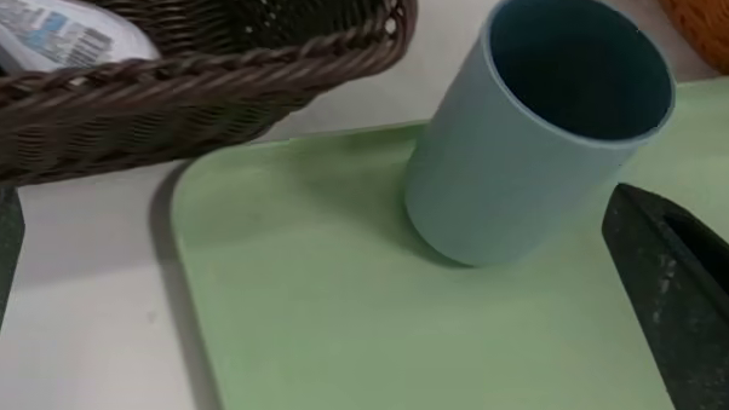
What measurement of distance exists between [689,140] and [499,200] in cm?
18.1

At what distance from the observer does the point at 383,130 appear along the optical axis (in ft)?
1.242

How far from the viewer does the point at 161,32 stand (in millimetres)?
376

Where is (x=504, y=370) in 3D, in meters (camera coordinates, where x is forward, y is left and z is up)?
(0.341, -0.058, -0.070)

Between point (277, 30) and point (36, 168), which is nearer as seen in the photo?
point (36, 168)

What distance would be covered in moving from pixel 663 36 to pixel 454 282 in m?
0.230

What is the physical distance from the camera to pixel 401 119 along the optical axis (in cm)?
40.2

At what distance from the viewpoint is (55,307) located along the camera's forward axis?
29.9 centimetres

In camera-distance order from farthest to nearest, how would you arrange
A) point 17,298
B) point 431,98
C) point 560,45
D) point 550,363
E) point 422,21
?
point 422,21 > point 431,98 > point 550,363 > point 560,45 > point 17,298

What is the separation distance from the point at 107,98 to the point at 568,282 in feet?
0.750

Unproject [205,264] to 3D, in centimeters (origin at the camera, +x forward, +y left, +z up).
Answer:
(32.7, 6.8, -2.5)

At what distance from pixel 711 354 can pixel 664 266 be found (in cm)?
1.5

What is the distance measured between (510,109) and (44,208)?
19.4cm

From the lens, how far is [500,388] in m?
0.336

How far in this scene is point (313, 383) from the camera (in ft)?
1.028

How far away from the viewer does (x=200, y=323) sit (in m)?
0.302

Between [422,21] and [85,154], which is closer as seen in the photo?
[85,154]

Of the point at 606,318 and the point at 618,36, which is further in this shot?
the point at 606,318

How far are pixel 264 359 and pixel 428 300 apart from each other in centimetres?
7.9

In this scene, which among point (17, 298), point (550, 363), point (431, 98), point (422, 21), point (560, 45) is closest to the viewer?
point (17, 298)

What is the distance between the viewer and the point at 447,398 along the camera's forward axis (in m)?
0.327

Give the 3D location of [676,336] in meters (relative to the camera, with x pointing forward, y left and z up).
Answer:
(0.111, -0.041, -0.018)

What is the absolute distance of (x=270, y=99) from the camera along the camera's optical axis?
297mm
